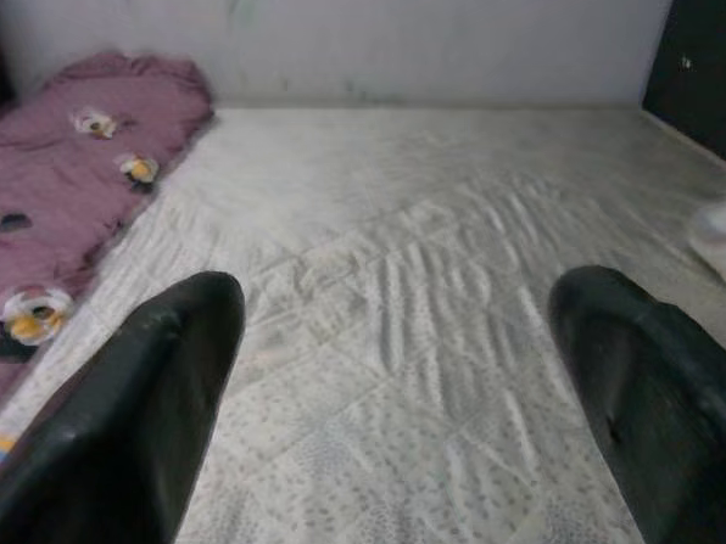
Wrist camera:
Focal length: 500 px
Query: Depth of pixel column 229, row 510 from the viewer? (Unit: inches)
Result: 18.0 inches
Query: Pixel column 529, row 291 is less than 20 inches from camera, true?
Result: no
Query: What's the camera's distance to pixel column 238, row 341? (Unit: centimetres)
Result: 10.4 centimetres
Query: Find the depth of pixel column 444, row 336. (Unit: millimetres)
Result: 642 millimetres
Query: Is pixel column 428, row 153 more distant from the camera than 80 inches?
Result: no
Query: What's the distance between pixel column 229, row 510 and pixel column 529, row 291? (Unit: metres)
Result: 0.488 metres
